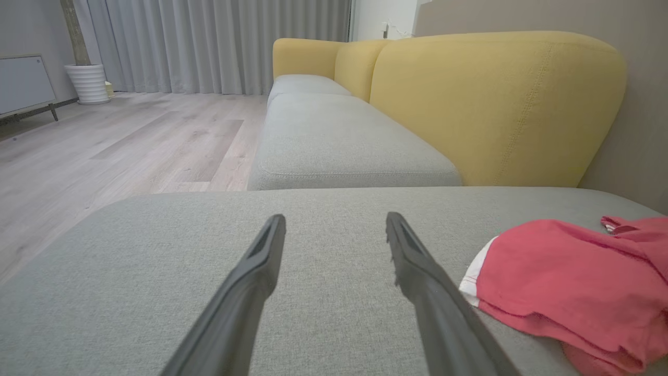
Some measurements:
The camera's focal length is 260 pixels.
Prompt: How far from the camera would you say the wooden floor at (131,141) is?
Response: Approx. 164.0 centimeters

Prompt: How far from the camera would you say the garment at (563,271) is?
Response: Approx. 22.5 centimeters

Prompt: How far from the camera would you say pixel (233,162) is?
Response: Approx. 146.6 centimeters

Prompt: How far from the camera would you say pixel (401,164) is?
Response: Approx. 65.6 centimeters

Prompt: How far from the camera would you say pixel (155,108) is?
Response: Approx. 247.4 centimeters

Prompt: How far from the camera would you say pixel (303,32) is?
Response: Approx. 326.2 centimeters

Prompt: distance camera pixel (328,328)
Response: Approx. 21.9 centimeters

